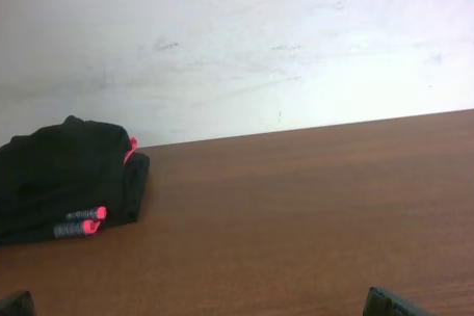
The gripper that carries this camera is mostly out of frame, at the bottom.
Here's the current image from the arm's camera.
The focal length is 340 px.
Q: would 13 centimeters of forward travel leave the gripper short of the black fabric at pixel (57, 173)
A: Yes.
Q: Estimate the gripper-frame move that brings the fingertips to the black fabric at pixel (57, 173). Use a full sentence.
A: The gripper should go 7.0 inches left, 3.7 inches down and 12.2 inches forward.
